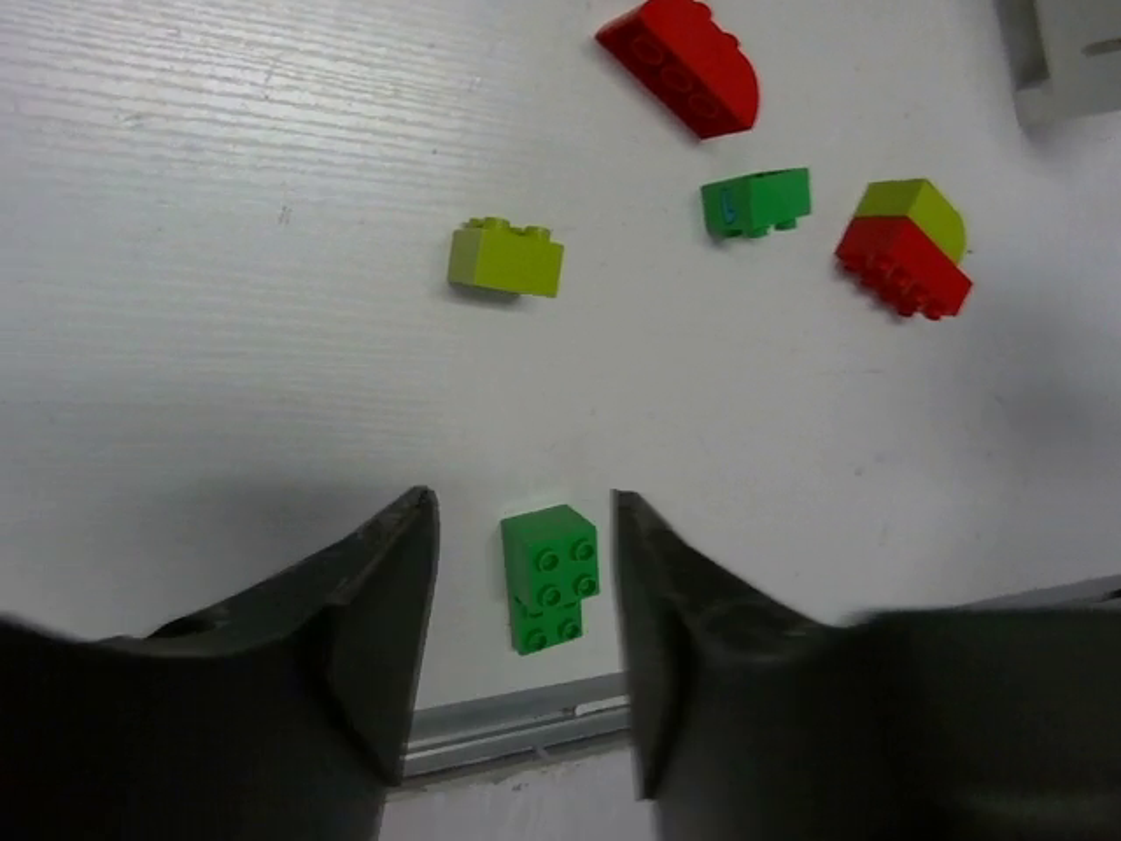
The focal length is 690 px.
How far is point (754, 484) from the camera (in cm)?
35.2
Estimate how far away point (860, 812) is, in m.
0.040
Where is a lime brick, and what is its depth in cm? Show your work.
Location: (916, 200)
Opposite edges: (869, 187), (966, 233)
Apparent size = √((966 − 869)² + (233 − 187)²) = 107 px
Physical size ≈ 5.1 cm
Distance from the camera = focal length × physical size / apparent size = 690 × 5.1 / 107 = 32.9 cm
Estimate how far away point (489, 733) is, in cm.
32.3
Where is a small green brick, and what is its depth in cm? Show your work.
Location: (500, 258)
Opposite edges: (452, 246), (560, 265)
Apparent size = √((560 − 452)² + (265 − 246)²) = 110 px
Physical size ≈ 4.1 cm
Distance from the camera = focal length × physical size / apparent size = 690 × 4.1 / 110 = 25.7 cm
